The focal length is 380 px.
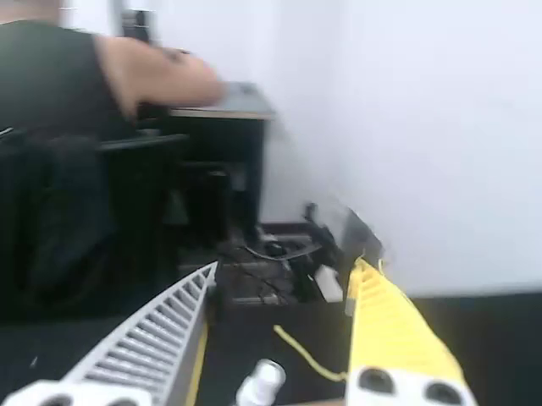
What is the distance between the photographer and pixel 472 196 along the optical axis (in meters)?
0.870

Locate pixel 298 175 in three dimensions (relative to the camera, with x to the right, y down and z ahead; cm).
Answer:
(16.7, -9.7, 172.1)

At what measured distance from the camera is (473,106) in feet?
2.748

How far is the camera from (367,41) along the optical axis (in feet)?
3.947

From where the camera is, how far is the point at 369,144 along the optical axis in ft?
4.047

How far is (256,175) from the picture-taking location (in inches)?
63.16

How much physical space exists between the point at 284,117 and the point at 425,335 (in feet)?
5.192

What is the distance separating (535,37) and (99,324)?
2.792 ft

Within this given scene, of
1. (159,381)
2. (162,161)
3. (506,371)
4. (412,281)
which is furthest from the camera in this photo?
(412,281)

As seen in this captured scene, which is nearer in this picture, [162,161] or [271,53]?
[162,161]

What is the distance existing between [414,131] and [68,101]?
2.708 ft

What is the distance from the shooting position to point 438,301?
0.593 m

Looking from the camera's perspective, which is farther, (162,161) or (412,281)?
(412,281)

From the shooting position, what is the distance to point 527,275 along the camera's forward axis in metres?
0.766

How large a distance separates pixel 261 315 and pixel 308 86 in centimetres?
120.8

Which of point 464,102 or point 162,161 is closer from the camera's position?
point 162,161

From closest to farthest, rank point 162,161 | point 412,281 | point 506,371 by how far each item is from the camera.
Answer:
1. point 506,371
2. point 162,161
3. point 412,281

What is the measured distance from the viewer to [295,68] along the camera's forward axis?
60.80 inches

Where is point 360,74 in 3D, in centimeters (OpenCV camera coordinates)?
(32.0, -39.5, 124.6)

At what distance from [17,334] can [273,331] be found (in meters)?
0.307

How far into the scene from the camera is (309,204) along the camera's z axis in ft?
5.751

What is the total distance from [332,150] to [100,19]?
0.915 meters

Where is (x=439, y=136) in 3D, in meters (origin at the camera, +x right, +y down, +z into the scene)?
(0.434, -0.148, 0.945)
